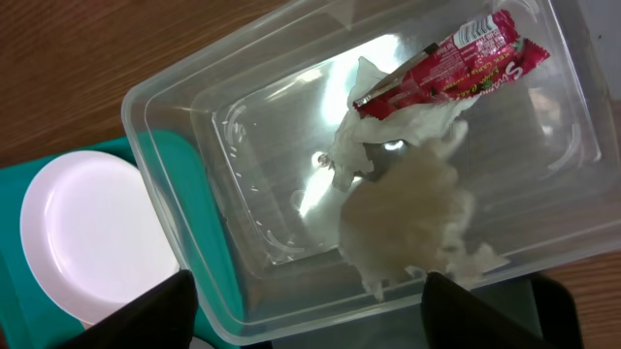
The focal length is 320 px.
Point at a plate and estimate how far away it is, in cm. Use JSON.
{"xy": [100, 257], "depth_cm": 34.0}
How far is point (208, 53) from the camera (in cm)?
19.2
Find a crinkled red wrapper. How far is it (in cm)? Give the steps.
Position in the image: (483, 57)
Edges: (360, 112), (521, 37)
Span in the image = √((521 - 360)² + (112 - 37)²) = 178 px
Actual span ≈ 12.8 cm
Distance = focal length · actual span / span in the image = 320 · 12.8 / 178 = 23.0 cm
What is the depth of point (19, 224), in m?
0.358
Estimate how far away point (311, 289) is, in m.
0.303
